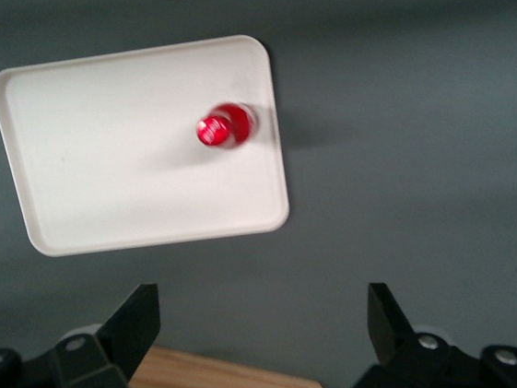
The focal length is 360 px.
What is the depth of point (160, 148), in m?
0.488
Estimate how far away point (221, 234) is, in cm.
50.8
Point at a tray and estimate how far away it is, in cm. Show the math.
Location: (92, 168)
Opposite edges: (10, 168), (279, 130)
Span in pixels = √((279 - 10)² + (168 - 130)²) = 272 px
Actual span ≈ 38.0 cm
Depth = focal length × actual span / span in pixels = 360 × 38.0 / 272 = 50.3 cm
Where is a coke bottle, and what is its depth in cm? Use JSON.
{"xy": [224, 125], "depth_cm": 30.8}
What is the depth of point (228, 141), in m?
0.323
